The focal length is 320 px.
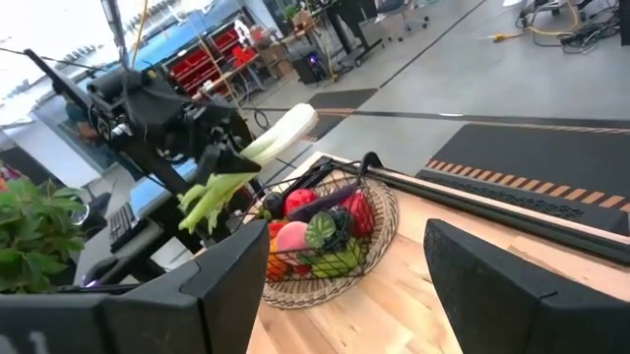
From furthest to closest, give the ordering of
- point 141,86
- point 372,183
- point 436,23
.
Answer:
point 436,23
point 372,183
point 141,86

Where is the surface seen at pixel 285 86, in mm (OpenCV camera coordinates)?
(-678, -1817, 6364)

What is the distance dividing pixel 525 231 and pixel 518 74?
2.73 m

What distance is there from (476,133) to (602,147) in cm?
77.1

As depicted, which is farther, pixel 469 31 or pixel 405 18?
pixel 405 18

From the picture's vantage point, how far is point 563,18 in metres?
2.94

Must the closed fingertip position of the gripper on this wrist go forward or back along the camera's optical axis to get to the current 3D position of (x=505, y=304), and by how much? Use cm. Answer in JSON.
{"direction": "back", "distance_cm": 4.4}

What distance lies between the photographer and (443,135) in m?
2.53

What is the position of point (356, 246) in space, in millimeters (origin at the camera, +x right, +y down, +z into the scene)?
(67, 126, 584)

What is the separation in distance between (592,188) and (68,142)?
19.210 ft

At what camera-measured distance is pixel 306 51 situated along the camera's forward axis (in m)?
5.49

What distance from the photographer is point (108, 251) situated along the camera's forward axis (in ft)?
4.31

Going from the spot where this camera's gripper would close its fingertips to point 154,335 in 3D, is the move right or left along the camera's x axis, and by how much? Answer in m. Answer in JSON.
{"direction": "left", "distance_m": 0.035}

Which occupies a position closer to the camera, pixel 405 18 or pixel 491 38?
pixel 491 38

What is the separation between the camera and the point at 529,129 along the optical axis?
80.10 inches

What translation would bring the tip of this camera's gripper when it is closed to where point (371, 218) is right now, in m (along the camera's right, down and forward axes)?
(0.096, 0.067, 0.551)

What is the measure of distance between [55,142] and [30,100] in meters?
0.60

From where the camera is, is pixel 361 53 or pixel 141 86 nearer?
pixel 141 86

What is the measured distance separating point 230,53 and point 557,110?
4.80 m

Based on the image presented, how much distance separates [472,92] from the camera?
282.2 centimetres

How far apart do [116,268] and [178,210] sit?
0.978ft

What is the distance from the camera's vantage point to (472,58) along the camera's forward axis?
3363mm

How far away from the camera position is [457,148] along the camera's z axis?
7.450 feet

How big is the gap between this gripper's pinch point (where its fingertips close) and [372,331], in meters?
0.45

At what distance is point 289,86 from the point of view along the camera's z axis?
20.655ft

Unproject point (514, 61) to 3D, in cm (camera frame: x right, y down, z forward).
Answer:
(174.6, -104.3, 285.0)

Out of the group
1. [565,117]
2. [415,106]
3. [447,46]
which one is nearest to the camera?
[565,117]
